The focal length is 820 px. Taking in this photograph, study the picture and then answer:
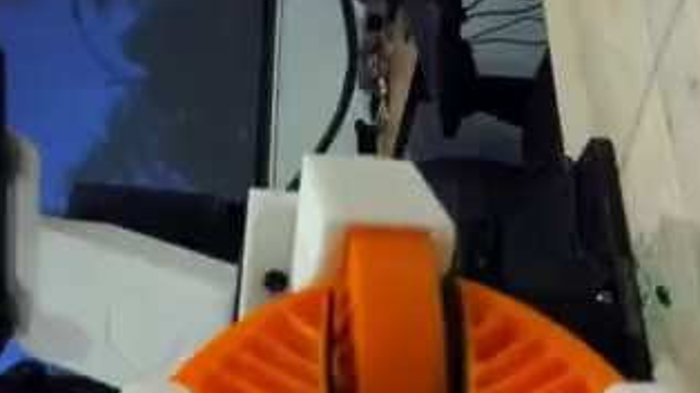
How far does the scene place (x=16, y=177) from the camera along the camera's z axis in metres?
0.30

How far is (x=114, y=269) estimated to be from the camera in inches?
11.44

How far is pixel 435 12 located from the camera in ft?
3.07

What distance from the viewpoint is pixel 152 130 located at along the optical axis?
270.8 cm

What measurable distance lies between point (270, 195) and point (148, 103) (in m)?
2.59

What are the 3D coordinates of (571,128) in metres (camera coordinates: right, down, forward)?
(0.143, -0.044, 0.527)

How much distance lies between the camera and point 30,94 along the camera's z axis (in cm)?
271.7

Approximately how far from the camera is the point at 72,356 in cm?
30.3

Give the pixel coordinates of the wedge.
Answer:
(395, 311)

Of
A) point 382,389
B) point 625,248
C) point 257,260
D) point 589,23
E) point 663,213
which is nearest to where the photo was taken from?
point 382,389

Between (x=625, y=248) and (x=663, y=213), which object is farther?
(x=625, y=248)

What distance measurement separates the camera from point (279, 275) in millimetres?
255

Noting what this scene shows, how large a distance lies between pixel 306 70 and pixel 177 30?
18.17 inches

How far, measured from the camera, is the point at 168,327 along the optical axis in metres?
0.28

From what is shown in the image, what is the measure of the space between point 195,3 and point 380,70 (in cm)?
80.8

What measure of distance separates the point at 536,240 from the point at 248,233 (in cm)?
27.8

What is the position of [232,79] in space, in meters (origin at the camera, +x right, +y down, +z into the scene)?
(-0.393, -0.391, 2.814)

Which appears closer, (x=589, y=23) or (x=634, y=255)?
(x=634, y=255)
